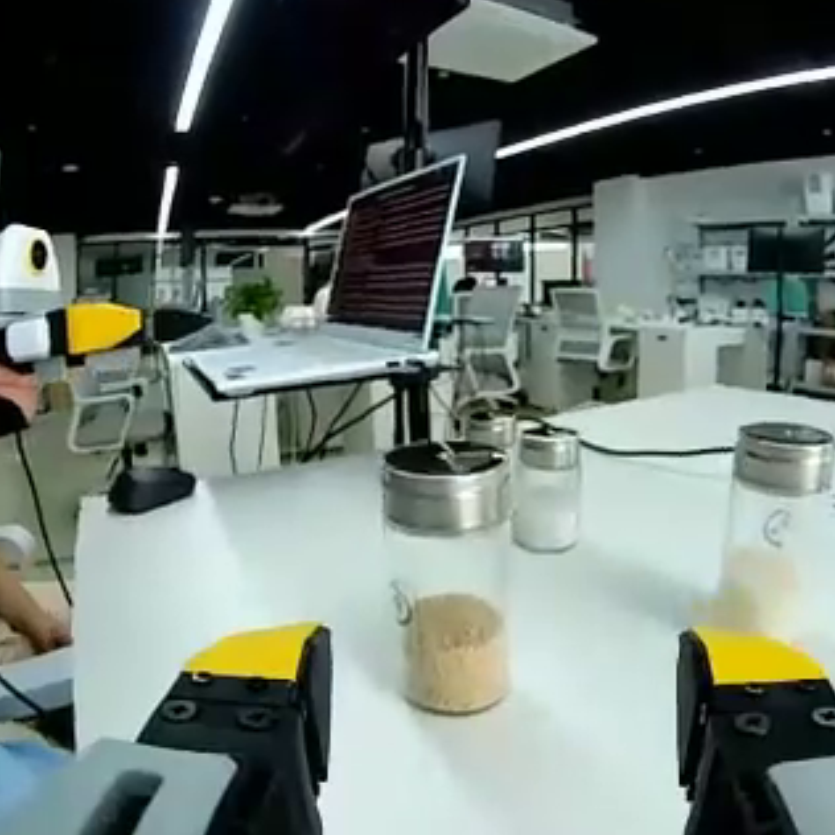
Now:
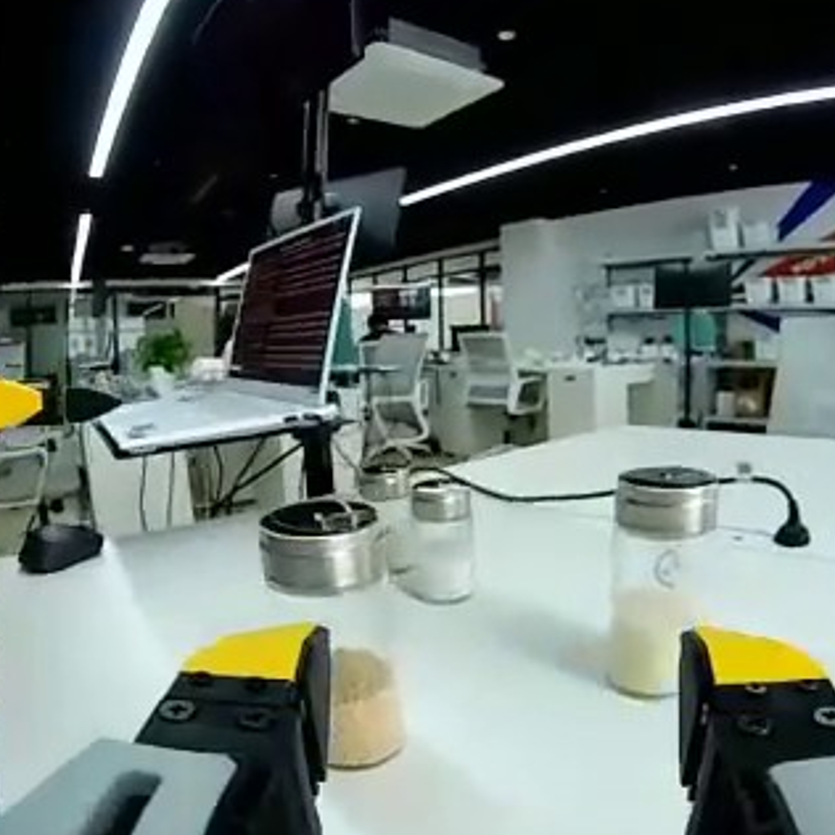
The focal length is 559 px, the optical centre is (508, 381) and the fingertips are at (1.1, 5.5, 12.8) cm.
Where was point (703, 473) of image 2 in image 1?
[822, 432]
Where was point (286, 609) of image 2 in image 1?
[402, 551]
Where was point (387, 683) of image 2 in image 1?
[497, 630]
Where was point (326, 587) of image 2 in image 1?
[449, 529]
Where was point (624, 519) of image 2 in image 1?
[744, 472]
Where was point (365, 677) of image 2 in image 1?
[477, 625]
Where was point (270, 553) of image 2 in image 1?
[392, 491]
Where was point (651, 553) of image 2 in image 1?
[763, 511]
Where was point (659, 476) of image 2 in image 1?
[779, 432]
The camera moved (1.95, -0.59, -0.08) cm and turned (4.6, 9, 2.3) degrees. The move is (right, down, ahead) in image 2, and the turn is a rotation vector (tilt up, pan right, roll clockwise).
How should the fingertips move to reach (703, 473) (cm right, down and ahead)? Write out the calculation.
In image 1: (822, 432)
Lens distortion: too large to triangulate
Depth by eye ~ 28.2 cm
Right of the camera ~ 10.4 cm
Down from the camera ~ 4.9 cm
From the fingertips = (right, down, depth) - fingertips = (10.4, 4.9, 28.2) - (1.1, 5.5, 12.8) = (9.3, -0.6, 15.4) cm
Would closing now pinch that exact spot? no
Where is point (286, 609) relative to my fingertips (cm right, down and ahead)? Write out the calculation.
In image 1: (402, 551)
Lens distortion: too large to triangulate
Depth by eye ~ 20.3 cm
Right of the camera ~ -9.1 cm
Down from the camera ~ 9.4 cm
From the fingertips = (right, down, depth) - fingertips = (-9.1, 9.4, 20.3) - (1.1, 5.5, 12.8) = (-10.2, 3.9, 7.5) cm
Would closing now pinch that exact spot? no
